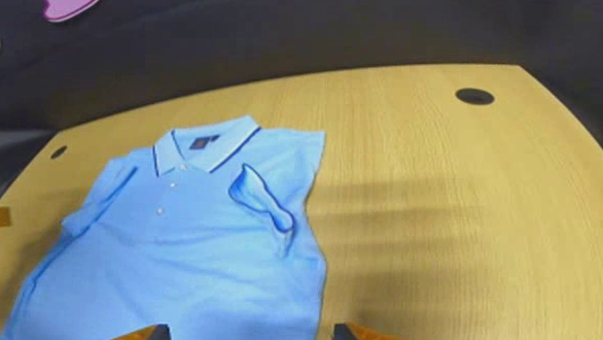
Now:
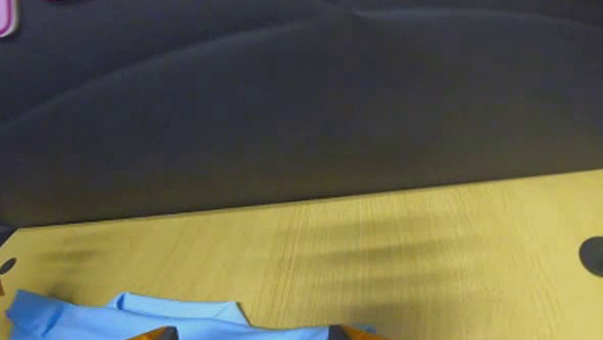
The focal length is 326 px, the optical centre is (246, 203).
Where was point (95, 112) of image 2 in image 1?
[162, 29]
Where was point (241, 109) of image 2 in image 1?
[248, 27]
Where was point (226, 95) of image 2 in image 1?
[241, 19]
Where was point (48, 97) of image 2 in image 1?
[134, 20]
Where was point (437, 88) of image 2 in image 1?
[354, 14]
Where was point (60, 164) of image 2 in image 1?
[126, 65]
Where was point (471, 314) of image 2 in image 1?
[380, 126]
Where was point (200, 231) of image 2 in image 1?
[218, 107]
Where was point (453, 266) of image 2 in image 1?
[371, 108]
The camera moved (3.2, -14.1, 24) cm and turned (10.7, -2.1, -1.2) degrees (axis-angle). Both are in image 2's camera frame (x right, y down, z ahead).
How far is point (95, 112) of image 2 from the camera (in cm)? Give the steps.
Match in image 1: (162, 29)
Lens distortion: too large to triangulate
Estimated depth ≈ 28.7 cm
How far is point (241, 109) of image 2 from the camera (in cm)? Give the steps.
Match in image 1: (248, 27)
Lens distortion: too large to triangulate
Estimated depth ≈ 28.0 cm
